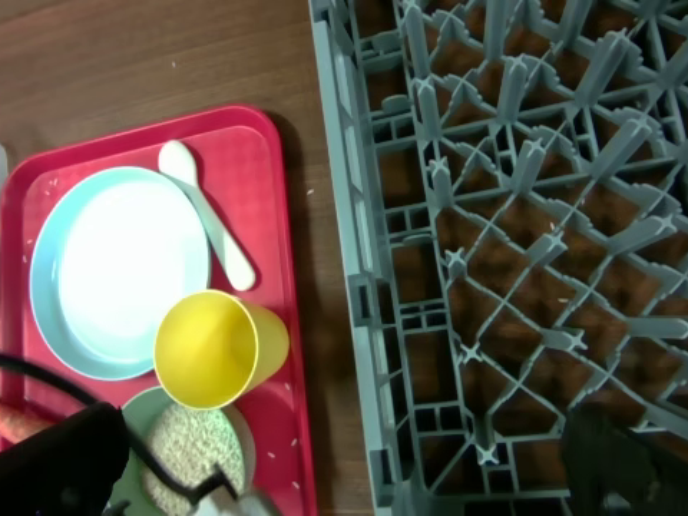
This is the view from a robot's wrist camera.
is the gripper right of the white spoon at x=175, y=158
yes

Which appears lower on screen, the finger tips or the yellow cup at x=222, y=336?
the finger tips

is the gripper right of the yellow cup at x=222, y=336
yes

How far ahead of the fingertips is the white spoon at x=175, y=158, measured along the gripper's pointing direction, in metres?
0.333 metres

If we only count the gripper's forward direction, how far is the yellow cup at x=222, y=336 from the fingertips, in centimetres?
23.3 centimetres

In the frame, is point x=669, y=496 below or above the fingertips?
below

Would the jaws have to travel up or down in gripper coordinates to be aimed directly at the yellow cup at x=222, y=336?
down

